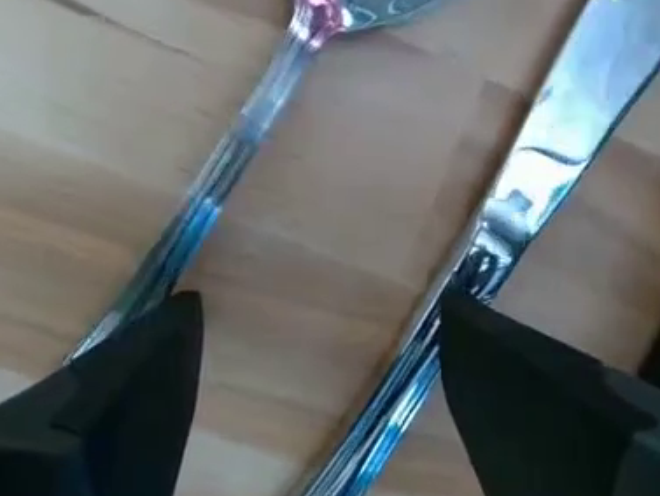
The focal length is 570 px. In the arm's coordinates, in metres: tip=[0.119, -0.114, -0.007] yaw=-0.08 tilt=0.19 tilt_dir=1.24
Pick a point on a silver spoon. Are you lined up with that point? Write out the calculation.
Silver spoon: at (291, 62)
Where the gripper would land: (322, 304)
Gap right in the picture ≈ -0.007 m
Gap up in the picture ≈ 0.048 m
Picture right, in the arm's axes = (cos(yaw), sin(yaw)) = (cos(-0.08), sin(-0.08)) = (0.997, -0.080)
Picture up, in the arm's axes = (-sin(yaw), cos(yaw)) = (0.080, 0.997)
Move = gap right * picture right + gap up * picture up = -0.007 * (0.997, -0.080) + 0.048 * (0.080, 0.997) = (-0.003, 0.048) m
Target = tip + move = (0.119, -0.114) + (-0.003, 0.048) = (0.116, -0.066) m
Distance to move = sqrt((-0.003)^2 + 0.048^2) = 0.048 m
Lined up (within 0.02 m)? 0.048 >= 0.02, so no
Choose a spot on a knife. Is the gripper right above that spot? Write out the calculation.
Knife: at (554, 167)
Where the gripper would land: (322, 304)
Gap right in the picture ≈ 0.047 m
Gap up in the picture ≈ 0.028 m
Picture right, in the arm's axes = (cos(yaw), sin(yaw)) = (cos(-0.08), sin(-0.08)) = (0.997, -0.080)
Picture up, in the arm's axes = (-sin(yaw), cos(yaw)) = (0.080, 0.997)
Move = gap right * picture right + gap up * picture up = 0.047 * (0.997, -0.080) + 0.028 * (0.080, 0.997) = (0.049, 0.024) m
Target = tip + move = (0.119, -0.114) + (0.049, 0.024) = (0.168, -0.090) m
Distance to move = sqrt(0.049^2 + 0.024^2) = 0.055 m
Lined up (within 0.02 m)? 0.055 >= 0.02, so no
